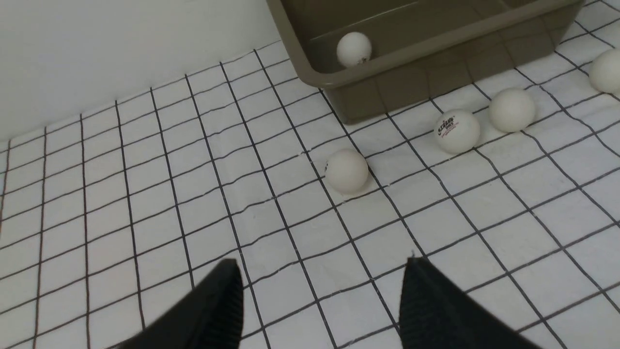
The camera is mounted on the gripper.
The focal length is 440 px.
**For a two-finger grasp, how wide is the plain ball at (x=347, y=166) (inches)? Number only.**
1.6

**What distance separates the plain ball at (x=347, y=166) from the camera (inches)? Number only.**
15.3

